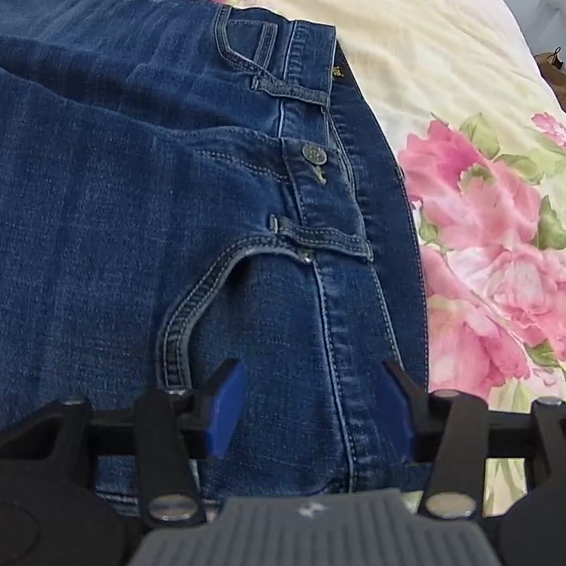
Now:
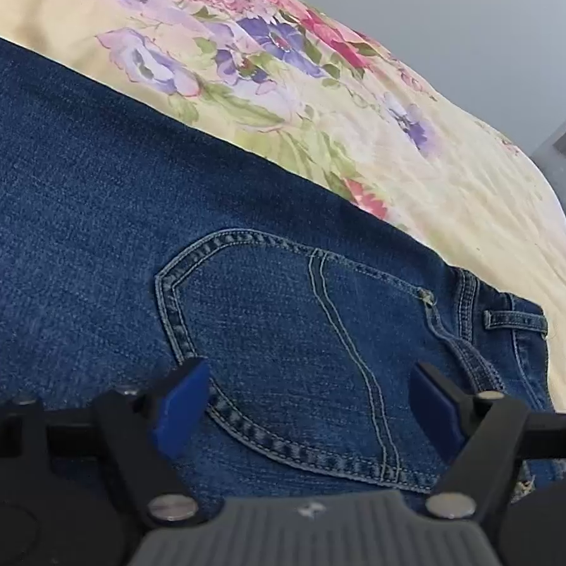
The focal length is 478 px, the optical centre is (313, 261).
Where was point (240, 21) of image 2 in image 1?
out of view
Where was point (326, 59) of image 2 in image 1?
out of view
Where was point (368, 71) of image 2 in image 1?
out of view
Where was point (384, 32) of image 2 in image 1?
out of view
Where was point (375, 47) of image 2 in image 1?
out of view
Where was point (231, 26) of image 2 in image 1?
out of view
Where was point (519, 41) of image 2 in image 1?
out of view
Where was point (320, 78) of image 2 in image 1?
out of view
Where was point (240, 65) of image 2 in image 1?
out of view
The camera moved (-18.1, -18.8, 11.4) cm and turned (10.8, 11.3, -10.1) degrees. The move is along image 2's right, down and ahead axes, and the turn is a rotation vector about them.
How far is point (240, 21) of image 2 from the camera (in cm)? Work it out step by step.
Same point in image 1: out of view, so can't triangulate
Depth ≈ 43.4 cm
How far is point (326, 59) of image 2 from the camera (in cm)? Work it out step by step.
Same point in image 1: out of view, so can't triangulate
Depth ≈ 50.7 cm
